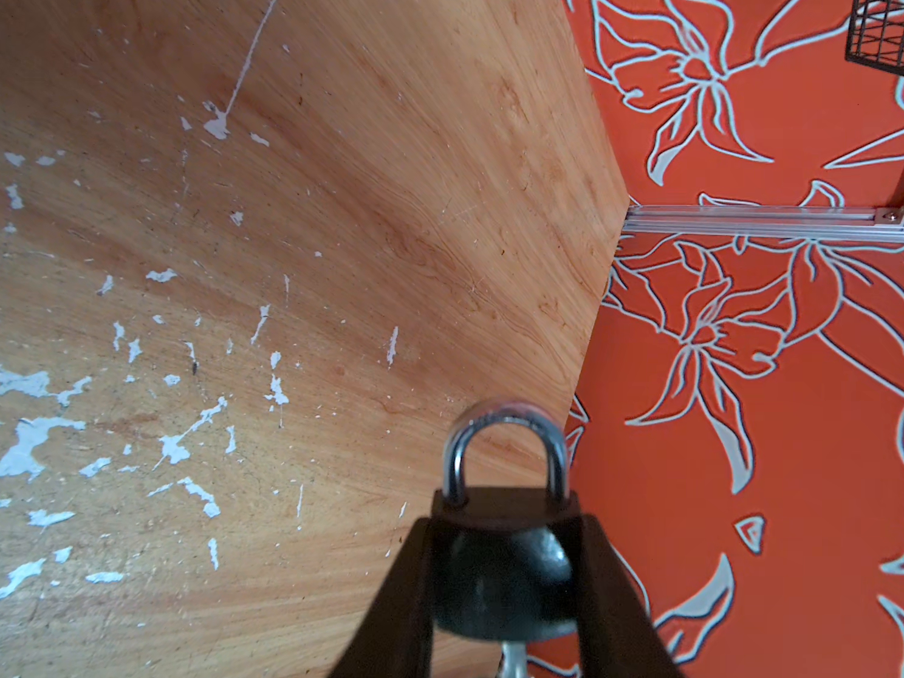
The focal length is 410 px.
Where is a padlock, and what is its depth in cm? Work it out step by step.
Pixel: (505, 585)
Endpoints: (501, 641), (509, 401)
Apparent size = sqrt((509 - 501)^2 + (641 - 401)^2) = 240 px
True size ≈ 4.6 cm
Distance from the camera = focal length * true size / apparent size = 410 * 4.6 / 240 = 7.9 cm
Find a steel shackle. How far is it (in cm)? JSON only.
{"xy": [489, 413], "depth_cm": 8.2}
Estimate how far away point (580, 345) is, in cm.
63.2
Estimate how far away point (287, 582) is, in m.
0.276
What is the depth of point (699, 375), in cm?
64.0
